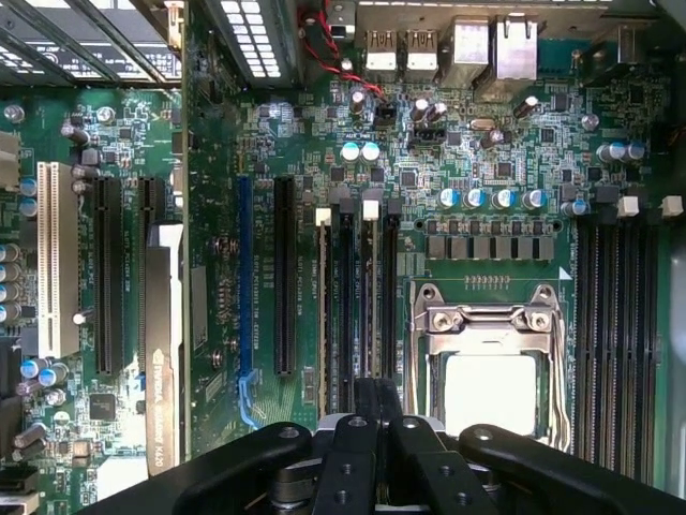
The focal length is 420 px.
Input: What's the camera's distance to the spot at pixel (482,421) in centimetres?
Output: The depth is 19.5 cm.
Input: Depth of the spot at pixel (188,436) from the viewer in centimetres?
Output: Its depth is about 13.0 cm.
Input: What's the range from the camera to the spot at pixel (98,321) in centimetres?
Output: Roughly 19.0 cm from the viewpoint.
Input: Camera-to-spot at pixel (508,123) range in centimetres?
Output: Its depth is about 20.0 cm.
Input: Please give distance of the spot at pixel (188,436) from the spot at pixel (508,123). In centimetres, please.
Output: Straight line: 18.8 cm.
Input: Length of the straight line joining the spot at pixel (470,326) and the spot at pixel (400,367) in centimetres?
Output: Roughly 3.8 cm in a straight line.
